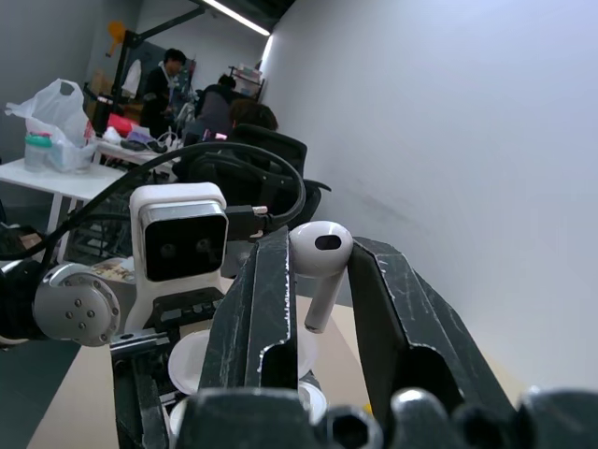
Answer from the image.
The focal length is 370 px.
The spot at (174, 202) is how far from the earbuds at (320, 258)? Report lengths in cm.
10.8 centimetres
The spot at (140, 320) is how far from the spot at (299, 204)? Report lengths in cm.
11.4 centimetres
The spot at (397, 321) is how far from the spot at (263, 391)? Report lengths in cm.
2.8 centimetres
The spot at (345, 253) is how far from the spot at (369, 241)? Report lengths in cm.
0.7 centimetres
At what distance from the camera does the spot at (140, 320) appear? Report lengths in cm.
19.4 centimetres
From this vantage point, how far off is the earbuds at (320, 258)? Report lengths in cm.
9.4 centimetres
